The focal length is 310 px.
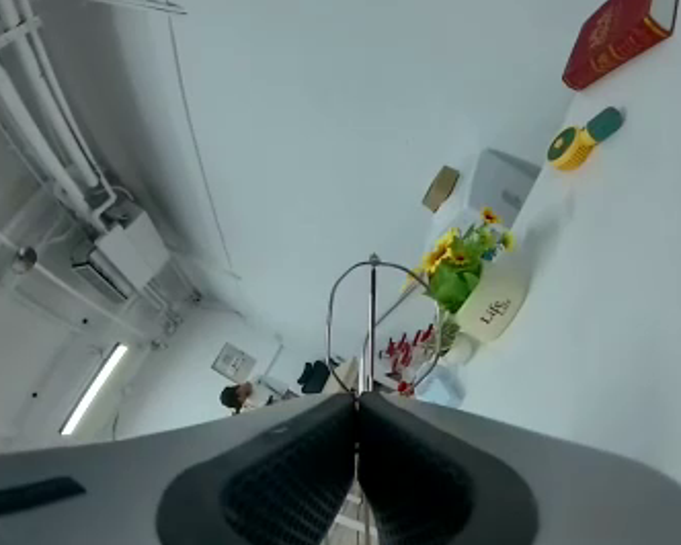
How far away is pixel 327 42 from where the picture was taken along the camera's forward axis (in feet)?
3.024

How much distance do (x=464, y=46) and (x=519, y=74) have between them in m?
0.175

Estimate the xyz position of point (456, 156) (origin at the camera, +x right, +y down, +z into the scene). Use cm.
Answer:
(41.1, -41.0, 100.3)

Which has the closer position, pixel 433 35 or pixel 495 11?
pixel 495 11

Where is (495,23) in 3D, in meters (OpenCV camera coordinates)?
(0.391, -0.635, 0.587)

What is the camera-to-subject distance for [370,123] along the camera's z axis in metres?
1.115

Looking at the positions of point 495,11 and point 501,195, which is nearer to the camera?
point 495,11

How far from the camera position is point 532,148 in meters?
0.799

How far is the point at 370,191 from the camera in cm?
142.3

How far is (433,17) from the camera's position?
0.667m

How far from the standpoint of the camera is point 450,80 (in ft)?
2.611

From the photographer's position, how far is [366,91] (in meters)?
1.005

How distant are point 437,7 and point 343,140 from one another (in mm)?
684

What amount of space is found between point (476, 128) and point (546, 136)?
221mm

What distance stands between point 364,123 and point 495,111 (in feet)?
1.709

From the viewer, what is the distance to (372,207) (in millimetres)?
1514

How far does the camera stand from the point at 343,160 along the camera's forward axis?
1.360 metres

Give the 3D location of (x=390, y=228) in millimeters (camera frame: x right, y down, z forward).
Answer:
(259, -227, 1566)

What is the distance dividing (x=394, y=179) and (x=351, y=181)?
0.247m

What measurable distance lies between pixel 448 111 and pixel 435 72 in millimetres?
135
